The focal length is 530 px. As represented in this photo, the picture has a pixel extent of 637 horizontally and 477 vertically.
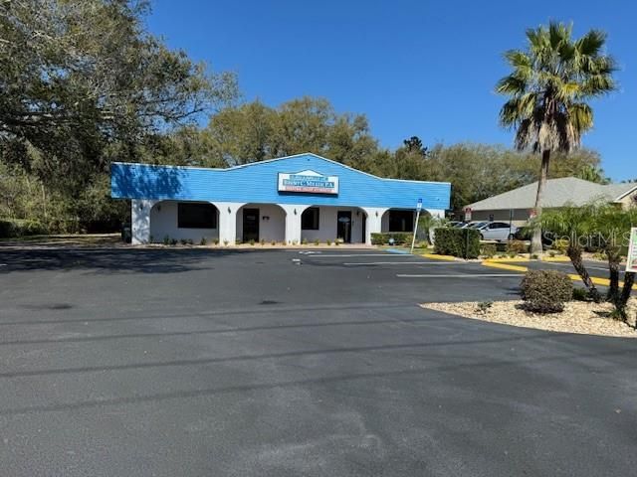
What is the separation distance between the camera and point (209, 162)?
45125mm

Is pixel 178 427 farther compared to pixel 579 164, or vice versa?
pixel 579 164

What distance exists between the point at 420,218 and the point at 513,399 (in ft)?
91.7

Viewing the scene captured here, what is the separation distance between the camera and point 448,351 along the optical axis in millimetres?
6141

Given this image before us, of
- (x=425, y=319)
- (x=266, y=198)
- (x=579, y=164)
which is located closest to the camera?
(x=425, y=319)

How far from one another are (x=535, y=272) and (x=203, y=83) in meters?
14.1

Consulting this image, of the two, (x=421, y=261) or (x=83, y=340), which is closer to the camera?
(x=83, y=340)

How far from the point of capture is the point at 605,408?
4371 mm

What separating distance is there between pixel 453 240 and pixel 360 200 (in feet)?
32.7

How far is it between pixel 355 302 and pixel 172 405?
18.4ft

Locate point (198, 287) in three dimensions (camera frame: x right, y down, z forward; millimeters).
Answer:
(-2507, 1030, 10977)

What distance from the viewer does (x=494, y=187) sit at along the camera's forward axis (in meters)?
52.4

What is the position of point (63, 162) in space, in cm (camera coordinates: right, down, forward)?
(-922, -275, 1897)

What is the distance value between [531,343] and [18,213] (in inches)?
1817

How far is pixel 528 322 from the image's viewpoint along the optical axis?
7.96 m

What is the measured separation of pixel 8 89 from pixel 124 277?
5.60 metres

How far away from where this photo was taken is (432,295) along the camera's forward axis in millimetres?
10789

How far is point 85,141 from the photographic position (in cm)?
1675

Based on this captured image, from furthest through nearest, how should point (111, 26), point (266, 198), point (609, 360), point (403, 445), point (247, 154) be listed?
1. point (247, 154)
2. point (266, 198)
3. point (111, 26)
4. point (609, 360)
5. point (403, 445)

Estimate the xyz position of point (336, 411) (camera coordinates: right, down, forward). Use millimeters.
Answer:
(146, 1375, 4156)

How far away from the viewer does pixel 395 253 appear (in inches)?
974

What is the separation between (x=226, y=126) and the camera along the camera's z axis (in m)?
46.0

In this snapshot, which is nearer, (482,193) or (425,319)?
(425,319)
